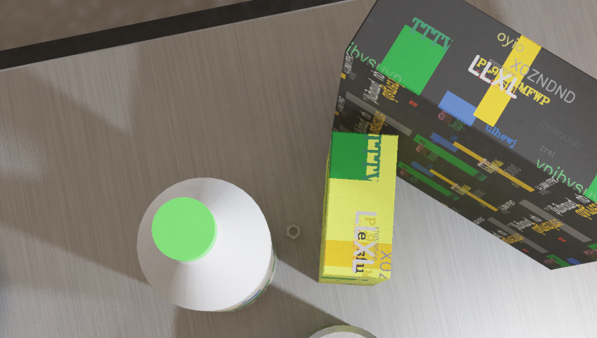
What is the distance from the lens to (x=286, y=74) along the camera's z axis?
876mm

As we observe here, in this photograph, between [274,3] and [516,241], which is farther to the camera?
[274,3]

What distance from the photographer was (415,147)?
28.39 inches

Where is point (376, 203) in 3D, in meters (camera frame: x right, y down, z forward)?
(0.045, 0.020, 0.684)

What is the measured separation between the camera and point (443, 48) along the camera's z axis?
591 millimetres

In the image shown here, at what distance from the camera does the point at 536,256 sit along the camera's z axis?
83.8cm

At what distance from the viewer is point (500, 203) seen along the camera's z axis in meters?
0.73

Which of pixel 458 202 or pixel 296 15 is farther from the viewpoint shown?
pixel 296 15

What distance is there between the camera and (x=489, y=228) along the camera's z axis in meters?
0.84

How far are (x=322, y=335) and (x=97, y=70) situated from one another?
281mm

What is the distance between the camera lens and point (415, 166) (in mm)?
783

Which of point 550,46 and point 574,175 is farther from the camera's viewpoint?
point 550,46

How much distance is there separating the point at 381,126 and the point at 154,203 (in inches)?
5.86

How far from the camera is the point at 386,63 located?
1.937 ft

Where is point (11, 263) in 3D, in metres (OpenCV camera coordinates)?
(-0.209, 0.068, 0.860)

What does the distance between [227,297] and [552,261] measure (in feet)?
0.88

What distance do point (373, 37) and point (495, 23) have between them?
0.202 ft
